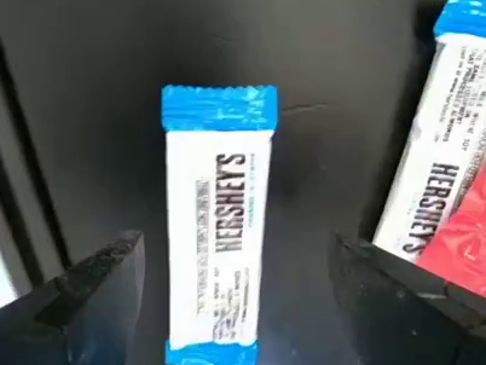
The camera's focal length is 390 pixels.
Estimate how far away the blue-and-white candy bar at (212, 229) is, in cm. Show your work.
Actual span ≈ 2.7 cm
Opposite edges: (168, 229), (262, 229)
Span in the image = 262 − 168 = 94 px
Depth = focal length × actual span ÷ span in the image = 390 × 2.7 ÷ 94 = 11.2 cm
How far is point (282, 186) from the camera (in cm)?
13.0
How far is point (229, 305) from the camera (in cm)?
12.1
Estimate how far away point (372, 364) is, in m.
0.084
